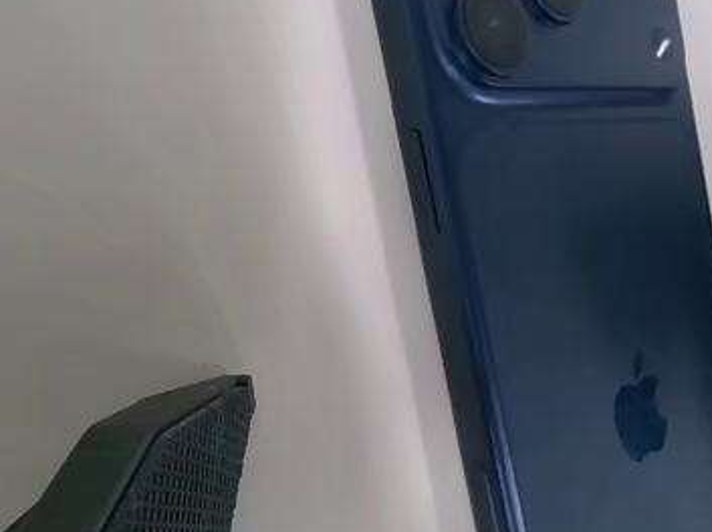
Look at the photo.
Question: depth of pixel (662, 448)
(Unit: millimeters) Answer in a sentence.
Answer: It's roughly 145 millimetres from the lens.

Question: What's farther from the viewpoint: pixel (551, 7) or pixel (136, 5)? Answer in a sentence.
Answer: Pixel (551, 7) sits farther back.

Question: Camera-to-pixel (497, 41) range? (Unit: millimeters) Tell me briefly.
Answer: Maybe 127 millimetres.

Question: How far away does pixel (122, 23) sit from the point where this was shot? (Unit: millimeters) Tell me briefly.
Answer: Approximately 102 millimetres.

Question: From the camera, how far is pixel (702, 434)? (Unit: millimeters) Answer in a sentence.
Answer: The camera is 153 millimetres from pixel (702, 434).

